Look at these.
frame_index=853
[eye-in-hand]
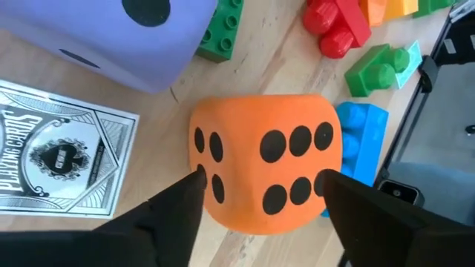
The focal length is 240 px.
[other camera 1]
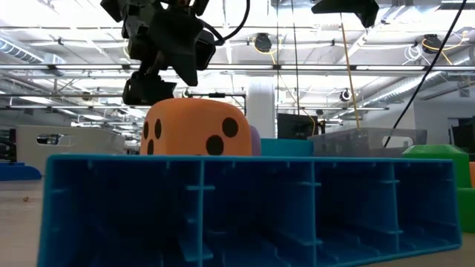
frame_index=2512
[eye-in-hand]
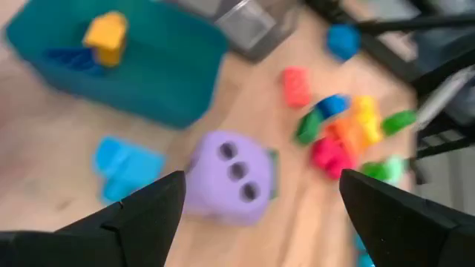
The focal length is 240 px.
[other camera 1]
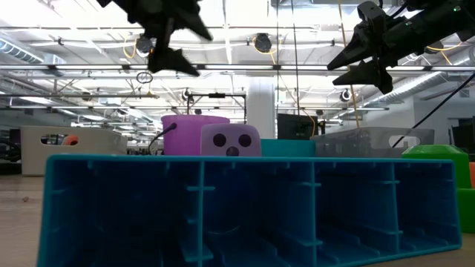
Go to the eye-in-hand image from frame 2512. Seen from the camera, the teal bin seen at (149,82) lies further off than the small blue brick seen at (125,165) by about 3 inches.
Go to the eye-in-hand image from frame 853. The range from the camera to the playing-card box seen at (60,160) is 5 inches.
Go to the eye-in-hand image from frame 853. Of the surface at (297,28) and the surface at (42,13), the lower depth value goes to the surface at (42,13).
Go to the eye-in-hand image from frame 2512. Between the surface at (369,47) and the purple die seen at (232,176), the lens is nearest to the purple die seen at (232,176).
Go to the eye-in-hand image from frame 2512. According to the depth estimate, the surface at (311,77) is 17 inches from the camera.
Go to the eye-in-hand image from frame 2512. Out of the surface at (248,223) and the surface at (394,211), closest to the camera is the surface at (394,211).
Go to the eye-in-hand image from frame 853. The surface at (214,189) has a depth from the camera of 6 inches.
